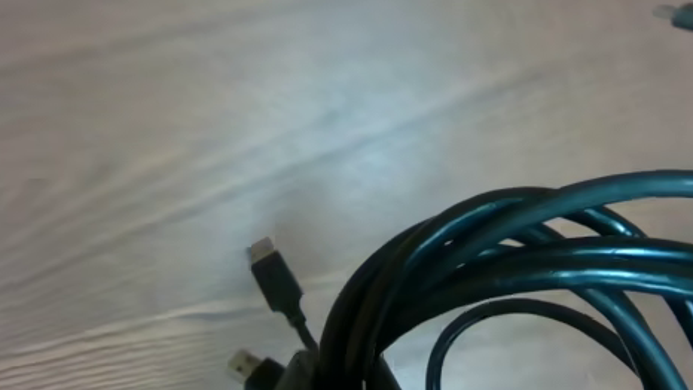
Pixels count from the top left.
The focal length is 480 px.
What's the 3D distance the spot at pixel (574, 160) to the spot at pixel (258, 23)? I need it in cm. Round it.
28 cm
What's the distance from my viewpoint to the spot at pixel (622, 93)? I need it in cm. Round it.
39 cm
For this image, determine the depth of the spot at pixel (258, 23). I need it in cm. Round it.
38 cm
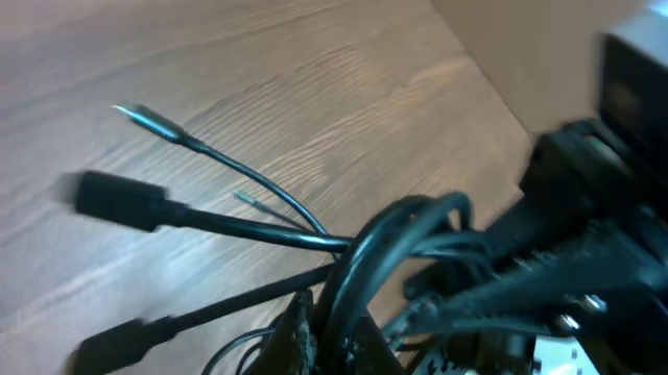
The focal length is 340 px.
What's the 3D distance the spot at pixel (593, 52) to the spot at pixel (85, 83)? I need it in cm. Round it.
87 cm
What's the distance from my viewpoint to the spot at pixel (505, 54)? I need it in cm. Round it.
78 cm
For this image, determine the depth of the spot at pixel (332, 327). I need it in cm. Round it.
7 cm
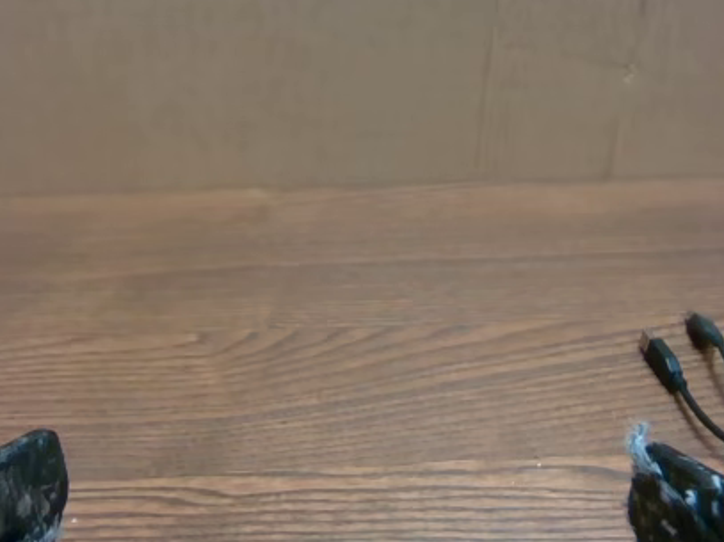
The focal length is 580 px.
What's the 3D distance the brown cardboard wall seen at (319, 64) to the spot at pixel (426, 358)? I need it in cm. Round it.
33 cm
What's the distance from my viewpoint to the brown cardboard wall seen at (319, 64)? I need it in cm. Round it.
56 cm
For this image, determine the depth of the spot at pixel (426, 358). I need it in cm. Round it.
38 cm
